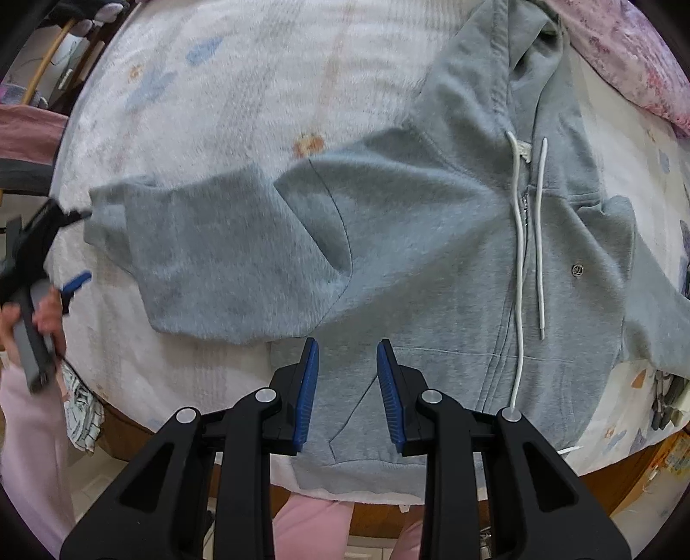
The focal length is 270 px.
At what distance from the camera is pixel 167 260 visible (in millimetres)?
219

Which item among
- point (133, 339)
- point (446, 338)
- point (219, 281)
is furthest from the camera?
point (133, 339)

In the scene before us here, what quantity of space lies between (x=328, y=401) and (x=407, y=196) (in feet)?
0.762

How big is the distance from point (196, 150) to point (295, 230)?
0.191 metres

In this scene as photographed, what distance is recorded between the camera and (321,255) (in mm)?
246

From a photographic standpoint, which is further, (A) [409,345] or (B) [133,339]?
(B) [133,339]

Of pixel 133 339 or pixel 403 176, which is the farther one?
pixel 133 339

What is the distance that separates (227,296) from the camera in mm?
216

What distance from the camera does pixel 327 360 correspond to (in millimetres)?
270

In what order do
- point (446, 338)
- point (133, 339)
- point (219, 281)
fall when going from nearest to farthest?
point (219, 281) < point (446, 338) < point (133, 339)

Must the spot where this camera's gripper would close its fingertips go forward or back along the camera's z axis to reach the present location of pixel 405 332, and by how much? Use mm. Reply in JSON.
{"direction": "forward", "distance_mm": 132}

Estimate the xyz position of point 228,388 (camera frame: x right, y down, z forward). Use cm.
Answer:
(-14.4, 13.4, 29.6)

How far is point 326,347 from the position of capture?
26.6 centimetres

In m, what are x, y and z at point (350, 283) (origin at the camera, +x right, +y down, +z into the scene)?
(0.006, 0.002, 0.255)

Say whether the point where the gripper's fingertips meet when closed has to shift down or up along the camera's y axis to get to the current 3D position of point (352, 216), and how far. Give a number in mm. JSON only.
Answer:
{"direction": "up", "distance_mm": 100}

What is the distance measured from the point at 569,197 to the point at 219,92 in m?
0.452

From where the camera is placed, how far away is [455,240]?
25.1 centimetres

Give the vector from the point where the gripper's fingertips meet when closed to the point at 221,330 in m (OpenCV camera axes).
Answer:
(-0.109, 0.006, 0.087)

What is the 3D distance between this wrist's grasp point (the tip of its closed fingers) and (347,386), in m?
0.164

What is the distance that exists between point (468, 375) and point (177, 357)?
0.362 m

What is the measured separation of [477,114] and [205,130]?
0.323 meters

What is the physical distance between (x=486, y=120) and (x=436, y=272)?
0.595ft

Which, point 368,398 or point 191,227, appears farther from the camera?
point 368,398

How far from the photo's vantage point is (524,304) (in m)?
0.249

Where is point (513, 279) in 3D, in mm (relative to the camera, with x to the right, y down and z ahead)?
(180, -2, 247)

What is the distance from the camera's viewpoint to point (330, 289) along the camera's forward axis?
0.247 m

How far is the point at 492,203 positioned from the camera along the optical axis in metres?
0.242
